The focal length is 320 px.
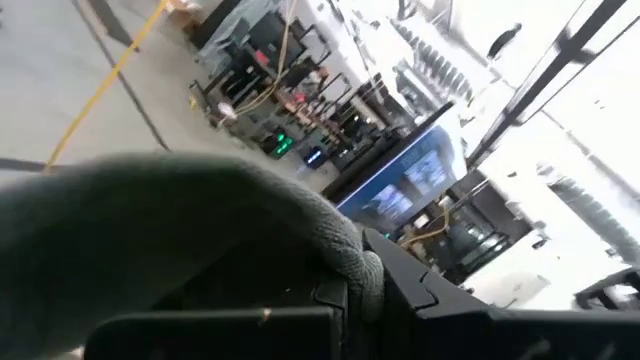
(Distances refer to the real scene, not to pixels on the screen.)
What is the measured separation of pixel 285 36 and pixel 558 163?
354.9 cm

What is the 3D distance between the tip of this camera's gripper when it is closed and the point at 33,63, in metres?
2.886

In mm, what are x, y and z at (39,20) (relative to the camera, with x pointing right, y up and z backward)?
(-2215, 1273, -2511)

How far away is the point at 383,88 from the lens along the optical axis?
4.720 metres

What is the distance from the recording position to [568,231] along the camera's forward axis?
3.997 metres

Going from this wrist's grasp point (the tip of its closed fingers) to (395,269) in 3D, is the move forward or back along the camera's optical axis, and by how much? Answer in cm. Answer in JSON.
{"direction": "back", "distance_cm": 3.5}

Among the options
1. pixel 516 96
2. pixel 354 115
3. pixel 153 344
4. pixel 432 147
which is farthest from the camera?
pixel 354 115

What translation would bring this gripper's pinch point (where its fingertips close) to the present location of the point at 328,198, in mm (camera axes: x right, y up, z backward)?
(6, -24, -809)

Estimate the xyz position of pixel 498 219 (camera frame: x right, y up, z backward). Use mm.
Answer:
(2283, -471, -4180)

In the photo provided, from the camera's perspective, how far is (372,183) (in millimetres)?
900

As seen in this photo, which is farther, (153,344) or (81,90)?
(81,90)

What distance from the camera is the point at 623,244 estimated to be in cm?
353.0

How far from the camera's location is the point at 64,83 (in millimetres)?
2215

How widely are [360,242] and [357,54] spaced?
5.004 m

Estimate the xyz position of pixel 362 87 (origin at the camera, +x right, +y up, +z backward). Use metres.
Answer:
(0.587, 1.411, -4.771)

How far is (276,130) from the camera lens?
469.7 cm

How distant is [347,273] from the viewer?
0.246 feet

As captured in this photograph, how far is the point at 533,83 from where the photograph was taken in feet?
6.554

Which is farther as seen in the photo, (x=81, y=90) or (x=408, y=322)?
(x=81, y=90)

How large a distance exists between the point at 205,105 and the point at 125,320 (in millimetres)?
4349

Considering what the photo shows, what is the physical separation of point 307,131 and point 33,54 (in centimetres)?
322.3

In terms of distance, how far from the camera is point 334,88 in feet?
15.752

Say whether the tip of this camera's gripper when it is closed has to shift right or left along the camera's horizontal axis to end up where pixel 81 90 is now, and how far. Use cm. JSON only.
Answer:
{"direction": "left", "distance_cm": 175.4}

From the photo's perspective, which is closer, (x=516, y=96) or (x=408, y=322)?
(x=408, y=322)

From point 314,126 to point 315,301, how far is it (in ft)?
16.058

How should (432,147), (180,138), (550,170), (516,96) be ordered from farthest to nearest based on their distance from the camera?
(550,170) > (180,138) > (516,96) > (432,147)

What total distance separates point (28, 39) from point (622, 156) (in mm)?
5095
